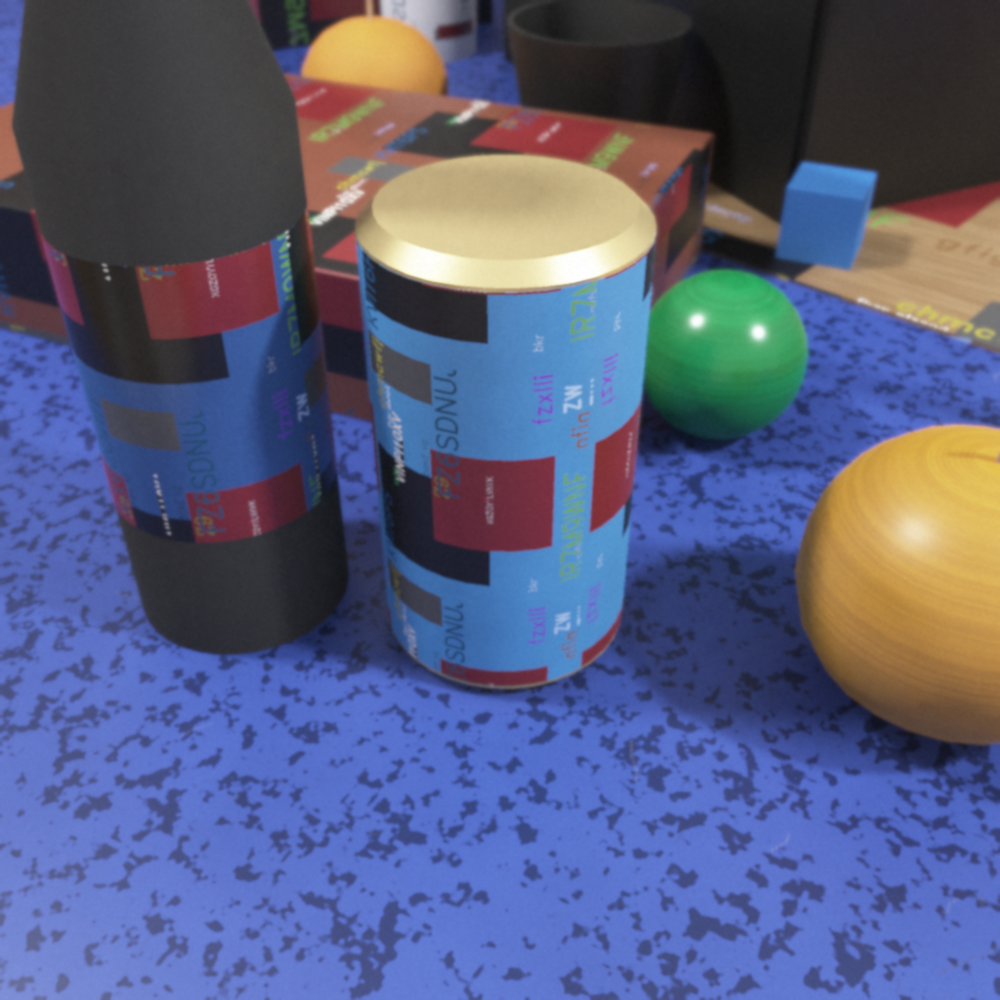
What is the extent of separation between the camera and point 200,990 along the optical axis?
0.734ft

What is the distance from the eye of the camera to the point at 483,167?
255 millimetres

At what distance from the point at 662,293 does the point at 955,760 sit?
0.777ft

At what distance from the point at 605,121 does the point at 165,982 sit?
382 mm

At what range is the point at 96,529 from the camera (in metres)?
0.343

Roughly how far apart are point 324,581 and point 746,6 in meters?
0.357

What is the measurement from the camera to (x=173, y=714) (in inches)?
11.12

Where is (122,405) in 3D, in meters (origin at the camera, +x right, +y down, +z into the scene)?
(-0.087, -0.022, 0.253)

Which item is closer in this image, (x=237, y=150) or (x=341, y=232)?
(x=237, y=150)

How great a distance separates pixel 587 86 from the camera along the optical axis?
0.502 meters

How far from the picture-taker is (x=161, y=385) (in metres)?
0.247

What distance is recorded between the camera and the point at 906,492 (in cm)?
24.6

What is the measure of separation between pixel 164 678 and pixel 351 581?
0.197ft

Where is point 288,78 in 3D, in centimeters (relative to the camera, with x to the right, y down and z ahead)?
(-10.2, -20.2, 52.5)

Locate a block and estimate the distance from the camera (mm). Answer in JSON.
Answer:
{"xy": [825, 215], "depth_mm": 473}

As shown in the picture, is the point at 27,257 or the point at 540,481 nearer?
the point at 540,481

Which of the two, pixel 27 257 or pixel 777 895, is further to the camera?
pixel 27 257

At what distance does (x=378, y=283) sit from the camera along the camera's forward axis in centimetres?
22.9

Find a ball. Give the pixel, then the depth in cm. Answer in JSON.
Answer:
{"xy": [723, 354], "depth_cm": 34.4}
